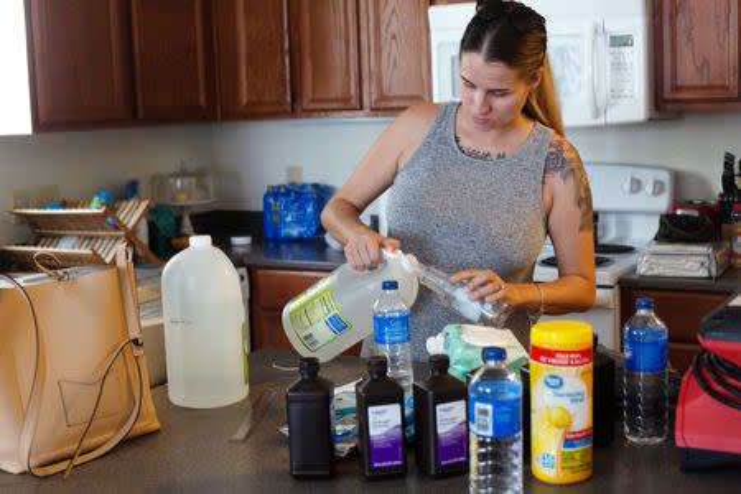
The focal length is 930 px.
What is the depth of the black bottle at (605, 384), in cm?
139.2
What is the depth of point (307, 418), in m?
1.31
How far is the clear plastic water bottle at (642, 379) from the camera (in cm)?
139.9
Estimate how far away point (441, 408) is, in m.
1.29
